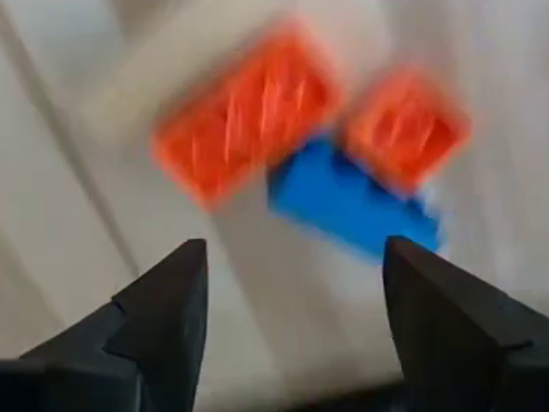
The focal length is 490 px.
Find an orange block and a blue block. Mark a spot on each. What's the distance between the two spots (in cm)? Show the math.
Orange block: at (255, 115), depth ≈ 16.9 cm
Blue block: at (325, 193), depth ≈ 17.5 cm
Difference across the image ≈ 3.7 cm
Depth difference = 17.5 - 16.9 = 0.6 cm
Total distance = √(difference across the image² + depth difference²) = √(3.7² + 0.6²) = 3.7 cm
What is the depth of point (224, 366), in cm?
25.2
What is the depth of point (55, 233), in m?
0.217
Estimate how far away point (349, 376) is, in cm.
25.3
